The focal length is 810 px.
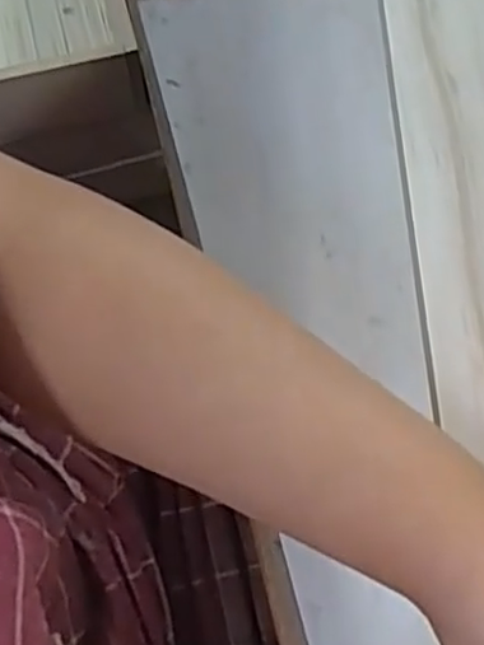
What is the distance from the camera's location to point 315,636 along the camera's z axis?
0.401m

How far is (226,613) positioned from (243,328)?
28.9 cm

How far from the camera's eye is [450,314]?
301mm

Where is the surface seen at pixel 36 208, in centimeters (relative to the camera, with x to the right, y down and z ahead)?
(-6.3, -3.6, 24.7)

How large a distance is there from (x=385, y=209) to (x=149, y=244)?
220mm

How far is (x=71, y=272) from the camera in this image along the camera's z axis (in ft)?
0.779

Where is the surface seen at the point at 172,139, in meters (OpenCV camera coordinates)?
(-0.040, -0.108, 0.465)

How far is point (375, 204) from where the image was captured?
0.442m

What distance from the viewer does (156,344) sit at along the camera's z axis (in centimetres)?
23.6

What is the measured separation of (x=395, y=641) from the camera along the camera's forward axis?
0.399 metres

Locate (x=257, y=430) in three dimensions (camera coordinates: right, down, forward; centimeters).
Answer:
(0.4, 3.0, 23.6)

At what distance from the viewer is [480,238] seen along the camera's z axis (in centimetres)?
30.5

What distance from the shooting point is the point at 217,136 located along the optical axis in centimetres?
46.5

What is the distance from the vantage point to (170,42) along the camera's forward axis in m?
0.472
